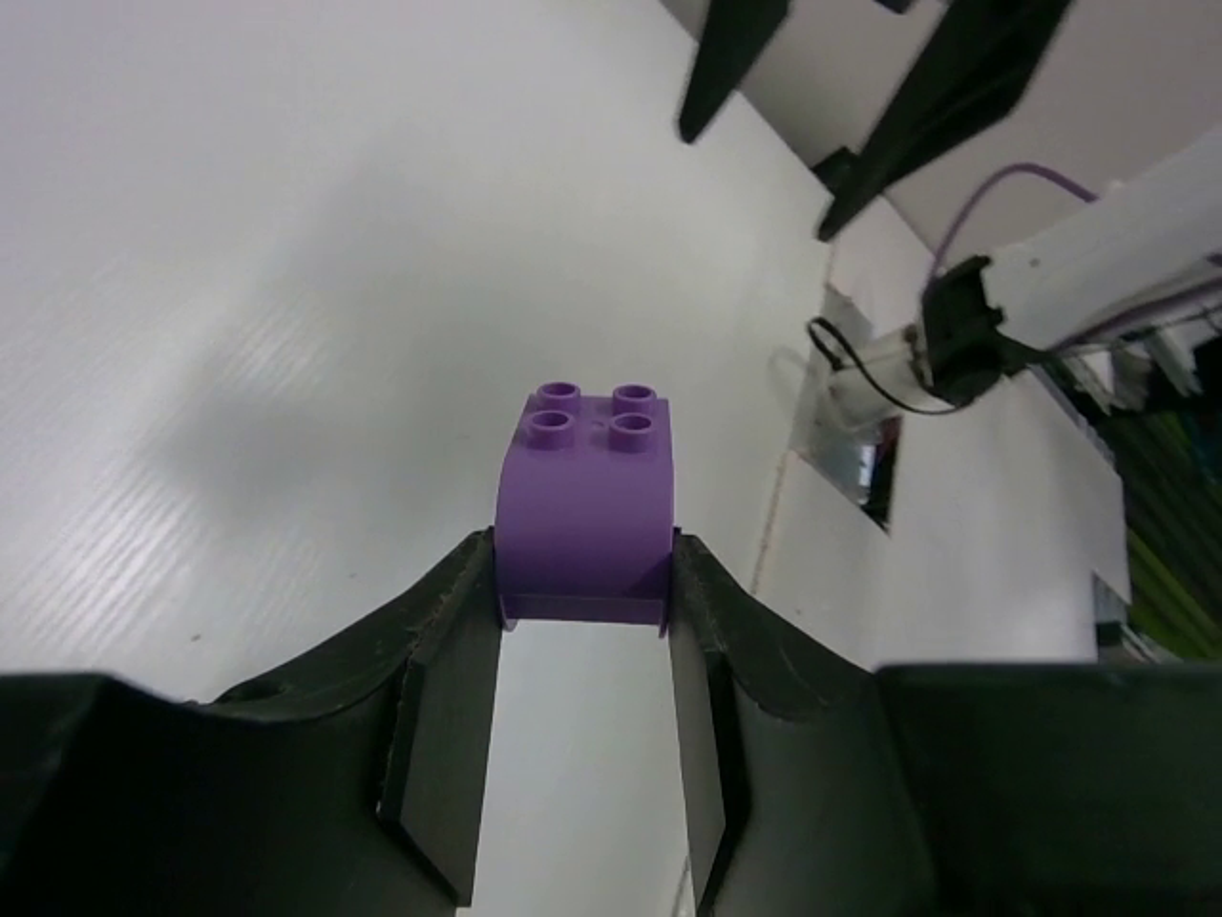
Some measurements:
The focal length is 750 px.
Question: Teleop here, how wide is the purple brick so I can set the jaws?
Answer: approximately 3.3 centimeters

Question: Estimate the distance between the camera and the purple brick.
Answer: approximately 13.9 centimeters

